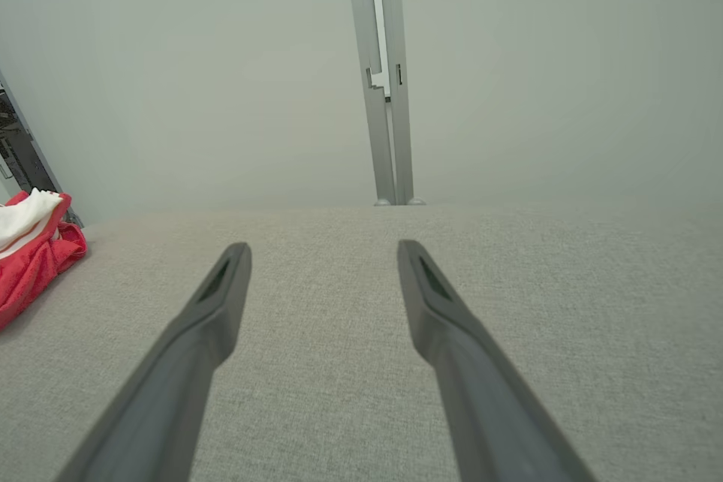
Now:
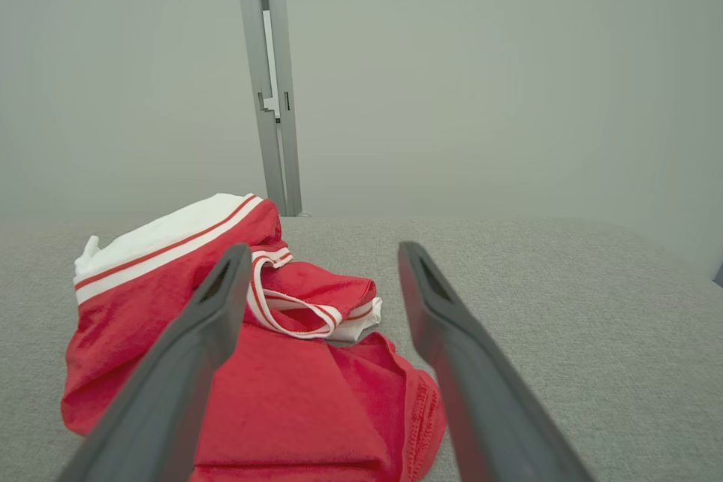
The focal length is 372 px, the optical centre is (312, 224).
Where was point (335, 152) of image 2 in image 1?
[456, 130]
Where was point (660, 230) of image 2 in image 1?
out of view
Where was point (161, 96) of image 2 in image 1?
[265, 84]
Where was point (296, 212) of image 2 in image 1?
[407, 198]
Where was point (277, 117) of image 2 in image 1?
[387, 95]
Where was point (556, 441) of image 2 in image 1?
on the gripper
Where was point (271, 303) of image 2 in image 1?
hidden
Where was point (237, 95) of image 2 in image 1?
[343, 75]
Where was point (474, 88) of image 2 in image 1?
[641, 38]
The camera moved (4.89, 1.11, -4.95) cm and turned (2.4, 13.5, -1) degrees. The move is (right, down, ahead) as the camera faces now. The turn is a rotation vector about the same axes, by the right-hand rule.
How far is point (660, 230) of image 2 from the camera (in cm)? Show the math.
In image 1: out of view, so can't triangulate
Depth ≈ 73.2 cm
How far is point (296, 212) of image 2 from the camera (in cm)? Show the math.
In image 1: (407, 198)
Lens distortion: small
Without the rotation = (407, 198) rotated by (-2.4, -13.5, 1) degrees = (318, 215)
Shift in x = 318 - 296 = 22 px
Pixels from centre = 318 - 312 = 6 px
Depth = (focal length · move right - pixels from centre · move ahead) / shift = (372 · 4.89 - 6 · (-4.95)) / 22 = (1819.08 - (-29.7)) / 22 = 1848.78 / 22 = 84.0 cm
